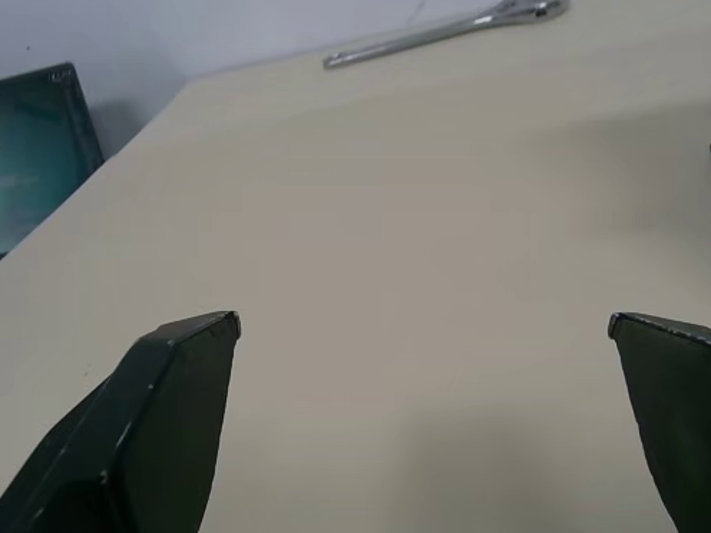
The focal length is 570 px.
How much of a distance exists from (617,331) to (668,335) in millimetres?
18

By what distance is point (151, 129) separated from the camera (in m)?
0.566

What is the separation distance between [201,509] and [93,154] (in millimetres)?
661

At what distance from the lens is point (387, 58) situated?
535mm

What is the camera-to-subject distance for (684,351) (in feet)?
0.257

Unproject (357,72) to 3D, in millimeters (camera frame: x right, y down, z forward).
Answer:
(2, -178, 522)

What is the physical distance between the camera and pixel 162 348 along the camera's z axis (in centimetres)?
7.5

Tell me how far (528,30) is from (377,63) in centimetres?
13.5

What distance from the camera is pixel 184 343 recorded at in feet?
0.254

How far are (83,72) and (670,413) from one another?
75.5 centimetres

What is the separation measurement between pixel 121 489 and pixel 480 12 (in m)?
0.560

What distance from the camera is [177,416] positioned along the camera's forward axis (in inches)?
2.87

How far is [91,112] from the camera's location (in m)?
0.715

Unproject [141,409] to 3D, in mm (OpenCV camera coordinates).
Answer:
(-25, 16, 65)

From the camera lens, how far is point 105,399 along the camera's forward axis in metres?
0.067

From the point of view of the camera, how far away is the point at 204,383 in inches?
3.31

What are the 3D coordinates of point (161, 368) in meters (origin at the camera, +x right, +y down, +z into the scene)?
(-0.024, 0.013, 0.072)
